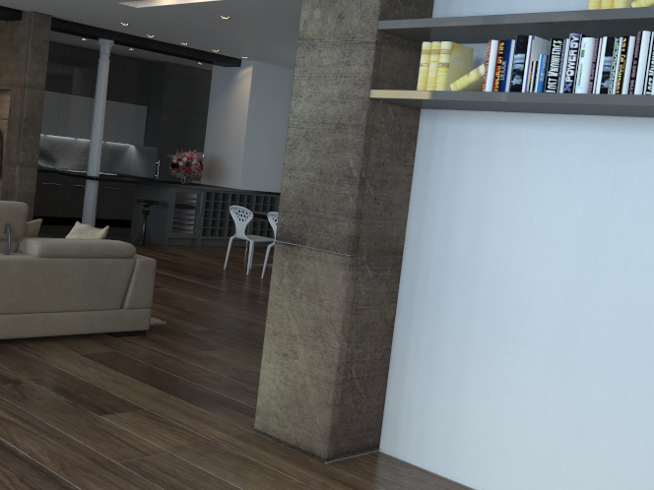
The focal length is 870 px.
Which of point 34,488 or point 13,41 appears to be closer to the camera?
point 34,488

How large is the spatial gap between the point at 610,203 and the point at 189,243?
33.8ft

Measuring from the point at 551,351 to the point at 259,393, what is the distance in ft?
4.89

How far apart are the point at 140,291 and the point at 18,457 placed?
2.72m

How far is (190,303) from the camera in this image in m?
8.19

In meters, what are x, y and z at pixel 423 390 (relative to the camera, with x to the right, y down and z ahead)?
(0.46, 0.71, 4.32)

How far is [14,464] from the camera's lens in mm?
3646

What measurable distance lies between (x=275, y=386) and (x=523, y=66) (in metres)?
1.97

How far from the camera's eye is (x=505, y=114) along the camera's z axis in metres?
4.04

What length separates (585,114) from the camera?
3767mm

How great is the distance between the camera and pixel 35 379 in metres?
4.98

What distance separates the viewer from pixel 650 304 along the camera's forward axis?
3593mm

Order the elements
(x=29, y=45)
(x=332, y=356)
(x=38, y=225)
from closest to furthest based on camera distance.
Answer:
1. (x=332, y=356)
2. (x=38, y=225)
3. (x=29, y=45)

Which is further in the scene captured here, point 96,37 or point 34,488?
point 96,37

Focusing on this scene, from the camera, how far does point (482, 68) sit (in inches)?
147

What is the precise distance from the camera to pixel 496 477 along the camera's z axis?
4.05 meters

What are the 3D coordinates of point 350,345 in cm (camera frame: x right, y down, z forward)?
(11, 48, 421)

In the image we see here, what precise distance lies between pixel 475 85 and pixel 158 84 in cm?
1234

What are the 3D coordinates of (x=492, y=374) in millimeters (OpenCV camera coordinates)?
(754, 590, 4065)

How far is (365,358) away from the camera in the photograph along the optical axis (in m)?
4.31

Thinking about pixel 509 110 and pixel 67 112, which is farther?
pixel 67 112

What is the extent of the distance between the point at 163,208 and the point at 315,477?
950 cm

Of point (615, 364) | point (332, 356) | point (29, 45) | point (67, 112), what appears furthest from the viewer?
point (67, 112)
